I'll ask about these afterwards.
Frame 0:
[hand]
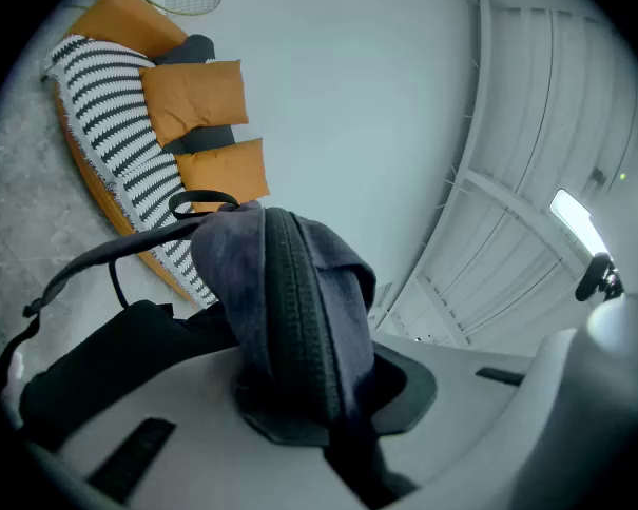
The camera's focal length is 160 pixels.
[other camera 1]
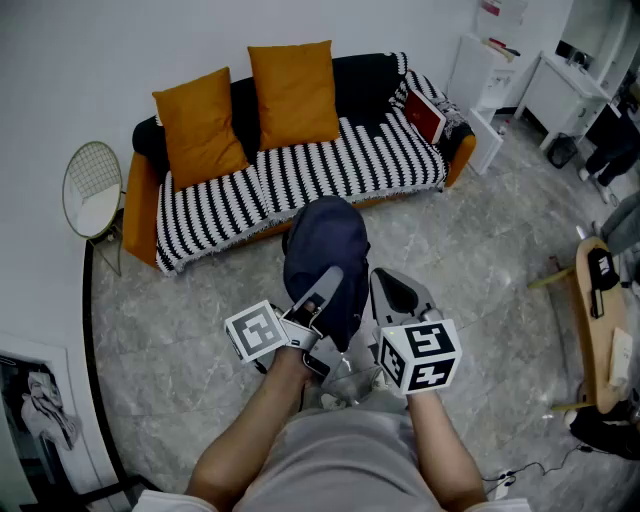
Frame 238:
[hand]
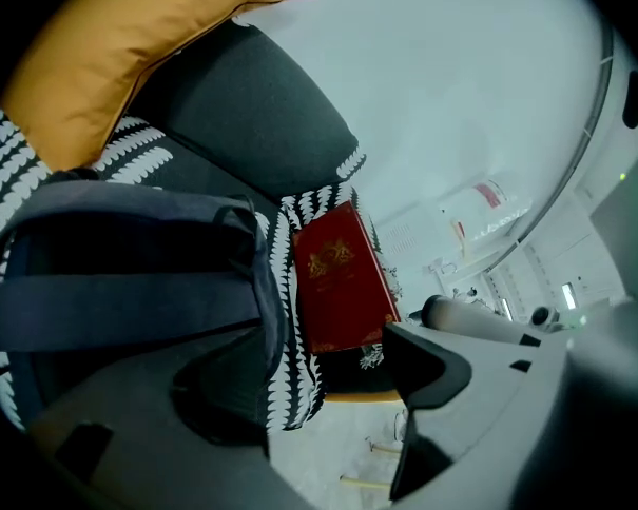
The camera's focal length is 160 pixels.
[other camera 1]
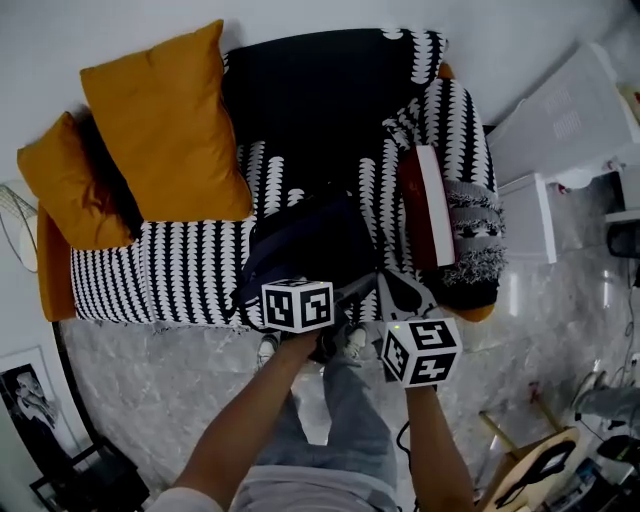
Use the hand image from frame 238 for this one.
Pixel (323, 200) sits 0.5 meters from the camera.
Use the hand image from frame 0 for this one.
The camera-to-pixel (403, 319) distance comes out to 3.5 meters.
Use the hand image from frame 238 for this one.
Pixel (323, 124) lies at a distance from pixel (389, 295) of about 0.4 meters.
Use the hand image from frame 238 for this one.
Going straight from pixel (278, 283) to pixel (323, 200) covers 0.3 meters.
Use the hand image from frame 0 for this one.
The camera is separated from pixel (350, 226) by 1.6 meters.
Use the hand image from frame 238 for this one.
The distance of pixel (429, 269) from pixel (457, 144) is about 0.6 meters.
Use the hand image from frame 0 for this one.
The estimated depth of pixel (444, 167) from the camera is 1.3 meters.
